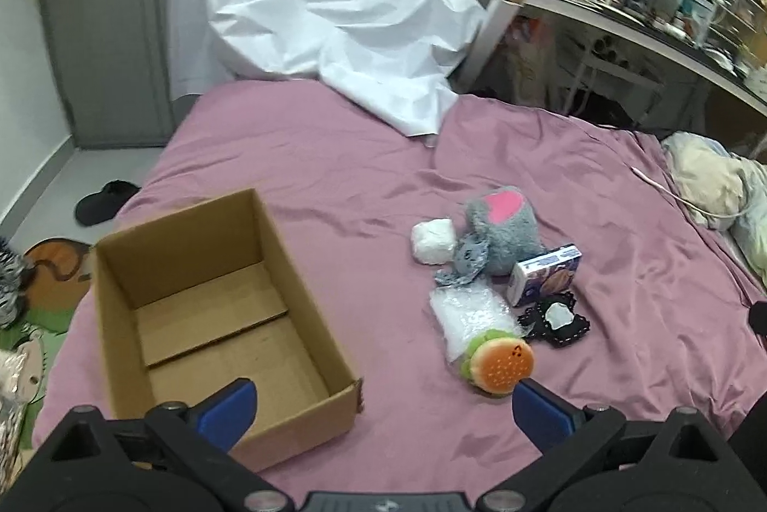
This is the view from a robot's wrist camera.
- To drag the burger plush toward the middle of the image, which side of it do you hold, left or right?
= left
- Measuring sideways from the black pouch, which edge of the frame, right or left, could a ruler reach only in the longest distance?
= left
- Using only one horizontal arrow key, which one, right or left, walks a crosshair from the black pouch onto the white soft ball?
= left
